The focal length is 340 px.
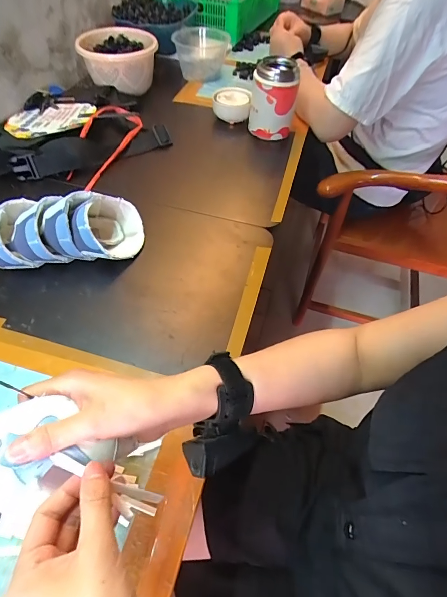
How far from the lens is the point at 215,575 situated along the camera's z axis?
46.6 cm

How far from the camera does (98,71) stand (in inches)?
30.33

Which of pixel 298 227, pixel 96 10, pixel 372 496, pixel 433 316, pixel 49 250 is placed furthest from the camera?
pixel 298 227

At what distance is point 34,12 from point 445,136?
1.002m

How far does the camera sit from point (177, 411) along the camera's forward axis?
27.0 centimetres

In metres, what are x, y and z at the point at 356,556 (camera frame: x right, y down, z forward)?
(0.096, 0.188, 0.250)

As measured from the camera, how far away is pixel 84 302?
0.482 m

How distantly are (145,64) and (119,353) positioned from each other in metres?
0.681

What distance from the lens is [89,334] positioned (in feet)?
1.485

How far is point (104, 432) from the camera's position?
25.0 centimetres

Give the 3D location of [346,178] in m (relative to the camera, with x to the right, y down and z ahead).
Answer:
(0.299, -0.290, 0.835)

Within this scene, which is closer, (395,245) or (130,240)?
(130,240)

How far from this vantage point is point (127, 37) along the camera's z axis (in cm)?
83.2

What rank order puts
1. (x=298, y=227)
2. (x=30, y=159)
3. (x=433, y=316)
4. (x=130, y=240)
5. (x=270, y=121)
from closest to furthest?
1. (x=433, y=316)
2. (x=130, y=240)
3. (x=30, y=159)
4. (x=270, y=121)
5. (x=298, y=227)

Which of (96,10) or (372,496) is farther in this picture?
(96,10)

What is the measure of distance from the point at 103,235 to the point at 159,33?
692 mm

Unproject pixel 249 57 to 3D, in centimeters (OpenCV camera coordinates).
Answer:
(8.1, -75.8, 108.4)

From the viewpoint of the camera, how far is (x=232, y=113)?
76.7cm

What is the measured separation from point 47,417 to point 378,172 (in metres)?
0.864

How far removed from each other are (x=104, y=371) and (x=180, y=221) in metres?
0.278

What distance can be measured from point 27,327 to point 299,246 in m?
1.646

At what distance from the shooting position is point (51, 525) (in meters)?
0.229

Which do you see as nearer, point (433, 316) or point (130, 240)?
point (433, 316)
